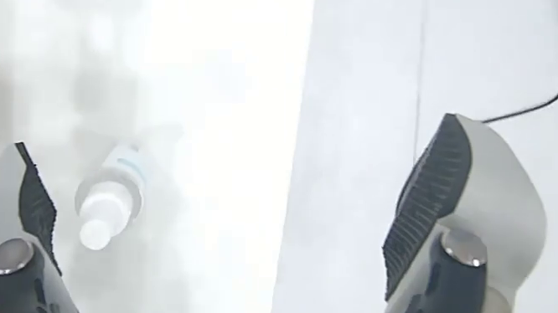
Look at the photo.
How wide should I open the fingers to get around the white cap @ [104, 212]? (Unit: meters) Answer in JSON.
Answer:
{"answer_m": 0.025}
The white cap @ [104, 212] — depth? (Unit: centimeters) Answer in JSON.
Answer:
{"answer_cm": 20.9}
